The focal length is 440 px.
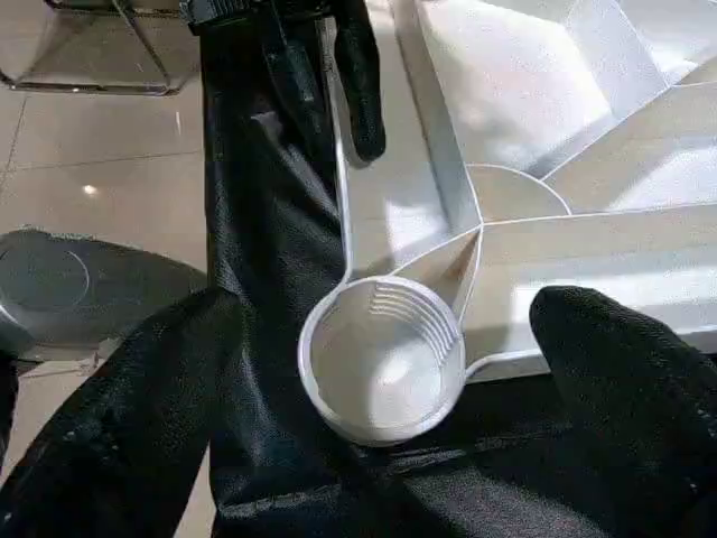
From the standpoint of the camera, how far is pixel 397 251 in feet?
0.66

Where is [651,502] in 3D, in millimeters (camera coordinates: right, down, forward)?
(43, 34, 64)

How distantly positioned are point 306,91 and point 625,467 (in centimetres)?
18.0

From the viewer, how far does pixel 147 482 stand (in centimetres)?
6.2

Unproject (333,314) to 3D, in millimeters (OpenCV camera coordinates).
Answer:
(-9, 15, 160)

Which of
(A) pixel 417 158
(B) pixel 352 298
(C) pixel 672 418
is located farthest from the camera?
(A) pixel 417 158

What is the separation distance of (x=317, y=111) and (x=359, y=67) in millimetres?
29

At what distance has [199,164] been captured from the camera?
3.639ft

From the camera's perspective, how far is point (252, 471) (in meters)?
0.16

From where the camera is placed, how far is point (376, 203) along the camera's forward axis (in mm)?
212

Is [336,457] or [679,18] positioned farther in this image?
[679,18]

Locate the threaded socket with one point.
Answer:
(381,358)

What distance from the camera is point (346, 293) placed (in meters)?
0.16

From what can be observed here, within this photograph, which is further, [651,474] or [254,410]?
[254,410]

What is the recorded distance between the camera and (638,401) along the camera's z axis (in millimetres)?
67

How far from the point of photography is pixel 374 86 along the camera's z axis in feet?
0.67

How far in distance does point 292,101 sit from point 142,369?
161 millimetres

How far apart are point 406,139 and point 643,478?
0.19 m
